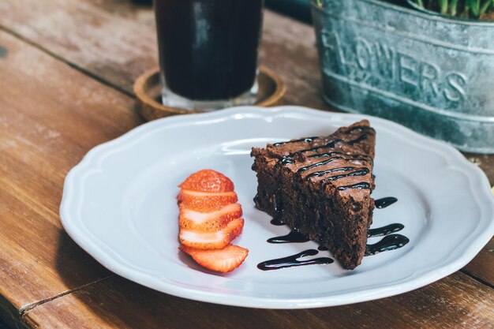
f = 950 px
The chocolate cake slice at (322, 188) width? ~6.7 cm
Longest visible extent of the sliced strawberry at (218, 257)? ~3.4 cm
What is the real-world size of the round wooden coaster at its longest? ~10.6 cm
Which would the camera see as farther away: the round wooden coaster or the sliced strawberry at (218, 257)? the round wooden coaster
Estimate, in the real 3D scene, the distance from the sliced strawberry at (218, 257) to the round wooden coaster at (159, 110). ~17.9 cm
